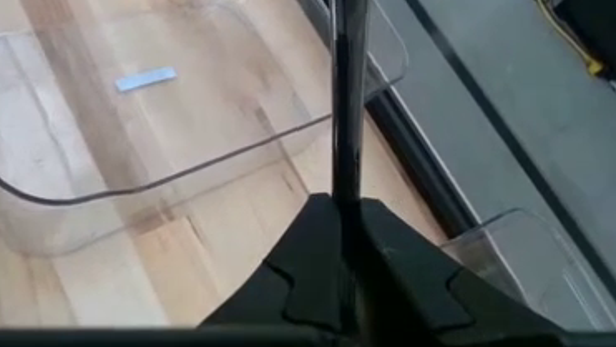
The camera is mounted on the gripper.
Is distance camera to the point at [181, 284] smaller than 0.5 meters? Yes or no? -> Yes.
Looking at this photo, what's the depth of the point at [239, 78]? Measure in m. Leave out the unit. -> 0.415
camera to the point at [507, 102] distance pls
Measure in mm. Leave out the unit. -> 2183
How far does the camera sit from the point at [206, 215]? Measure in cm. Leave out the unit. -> 35.5
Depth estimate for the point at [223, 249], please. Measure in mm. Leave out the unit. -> 350
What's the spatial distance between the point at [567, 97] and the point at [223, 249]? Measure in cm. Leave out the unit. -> 242.1
